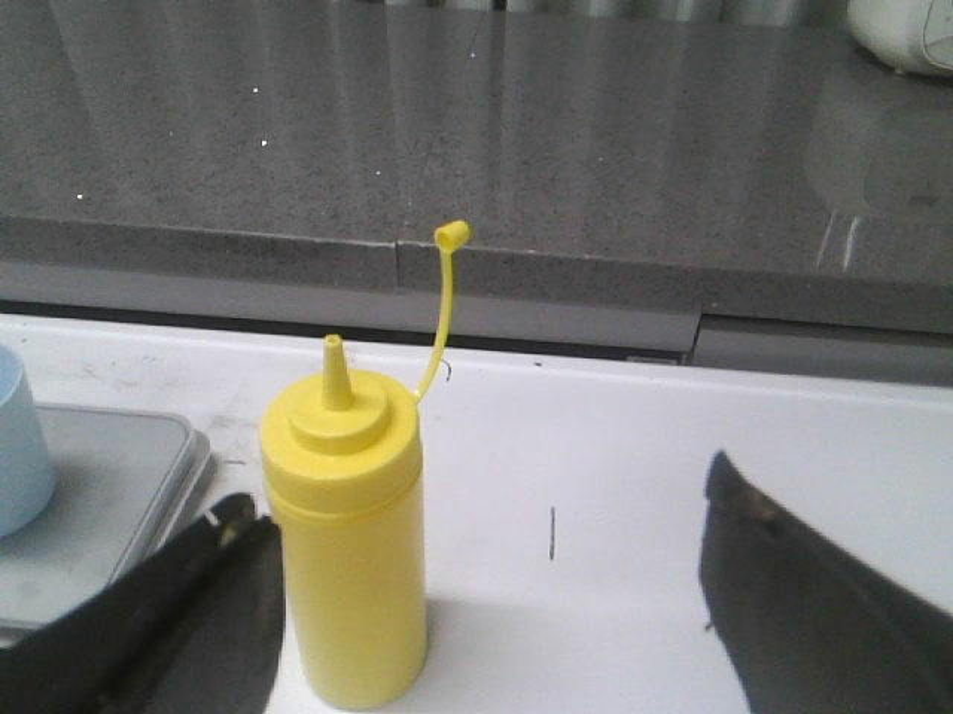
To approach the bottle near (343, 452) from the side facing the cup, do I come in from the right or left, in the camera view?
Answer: left
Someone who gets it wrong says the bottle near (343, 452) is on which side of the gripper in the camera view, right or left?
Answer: right
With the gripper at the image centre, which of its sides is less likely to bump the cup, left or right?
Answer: right
